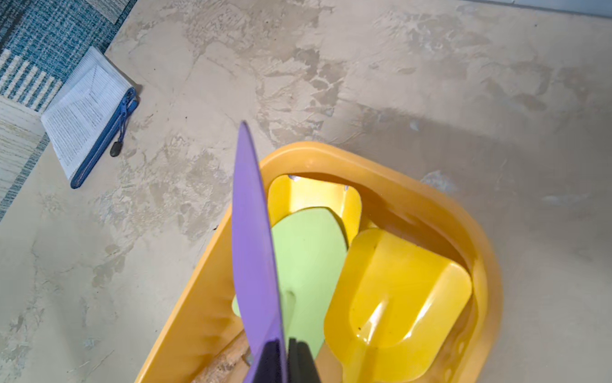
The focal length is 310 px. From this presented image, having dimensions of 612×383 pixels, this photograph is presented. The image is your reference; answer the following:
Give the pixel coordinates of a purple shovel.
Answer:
(253, 237)

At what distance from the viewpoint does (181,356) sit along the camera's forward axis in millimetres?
226

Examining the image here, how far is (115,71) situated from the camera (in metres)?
0.484

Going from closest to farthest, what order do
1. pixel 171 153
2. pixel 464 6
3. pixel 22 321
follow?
pixel 464 6
pixel 171 153
pixel 22 321

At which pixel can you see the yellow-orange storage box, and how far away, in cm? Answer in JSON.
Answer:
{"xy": [184, 318], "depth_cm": 21.9}

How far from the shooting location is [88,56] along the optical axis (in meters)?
0.546

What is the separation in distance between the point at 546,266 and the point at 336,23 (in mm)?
266

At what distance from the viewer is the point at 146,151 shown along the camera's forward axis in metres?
0.395

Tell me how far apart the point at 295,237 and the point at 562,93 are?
0.206 meters

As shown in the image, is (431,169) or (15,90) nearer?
(431,169)

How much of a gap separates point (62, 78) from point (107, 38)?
0.368 feet

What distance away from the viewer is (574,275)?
0.192 m

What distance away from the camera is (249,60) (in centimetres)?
36.0

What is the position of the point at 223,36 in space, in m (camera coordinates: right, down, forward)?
(-0.110, -0.190, 0.396)

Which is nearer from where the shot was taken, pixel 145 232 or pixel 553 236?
pixel 553 236

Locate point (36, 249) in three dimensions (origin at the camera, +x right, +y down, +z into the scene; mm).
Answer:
(-409, 82, 439)

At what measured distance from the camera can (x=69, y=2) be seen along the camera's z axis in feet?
1.692

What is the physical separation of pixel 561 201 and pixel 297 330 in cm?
18.5

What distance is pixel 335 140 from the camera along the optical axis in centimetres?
28.2
